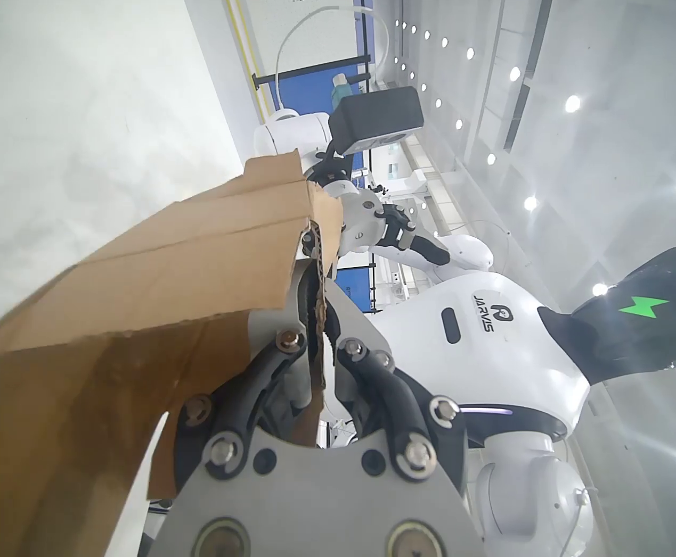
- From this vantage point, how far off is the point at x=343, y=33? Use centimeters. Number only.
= 222.7
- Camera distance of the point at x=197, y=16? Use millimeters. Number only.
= 1511
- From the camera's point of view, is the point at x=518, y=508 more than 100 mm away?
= yep
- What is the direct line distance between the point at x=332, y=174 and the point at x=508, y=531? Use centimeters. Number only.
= 49.2
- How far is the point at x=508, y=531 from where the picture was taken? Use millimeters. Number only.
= 300
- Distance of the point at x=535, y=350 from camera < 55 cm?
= yep
